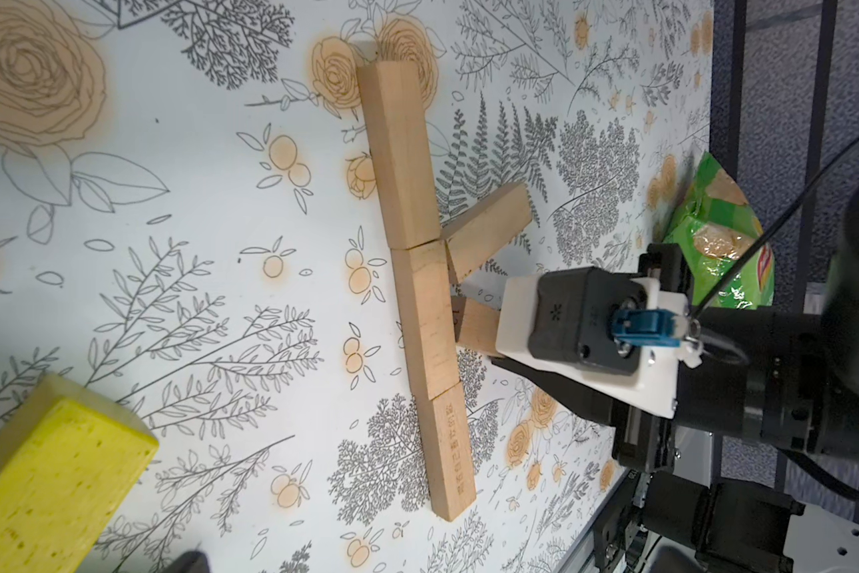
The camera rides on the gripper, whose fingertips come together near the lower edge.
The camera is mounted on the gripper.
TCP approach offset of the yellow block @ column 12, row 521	0.015 meters.
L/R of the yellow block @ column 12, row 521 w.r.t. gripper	Left.
